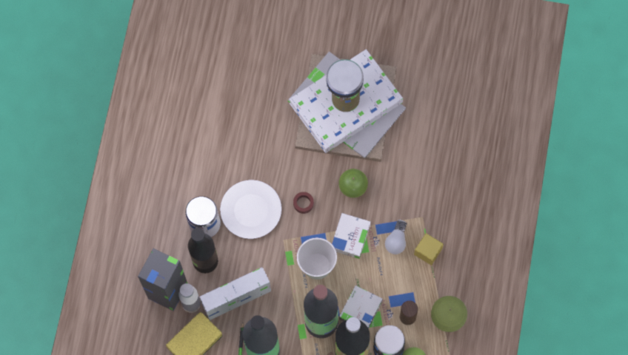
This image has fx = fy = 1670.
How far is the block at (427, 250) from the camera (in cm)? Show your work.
Actual size ≈ 5.5 cm
Endpoints: (422, 259), (434, 239)
Size in the image = √((434 - 422)² + (259 - 239)²) = 23 px
Distance = focal length · actual size / size in the image = 1670 · 5.5 / 23 = 399.3 cm
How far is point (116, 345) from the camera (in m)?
3.850
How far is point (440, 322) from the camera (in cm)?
379.2
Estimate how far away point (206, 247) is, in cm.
374.6
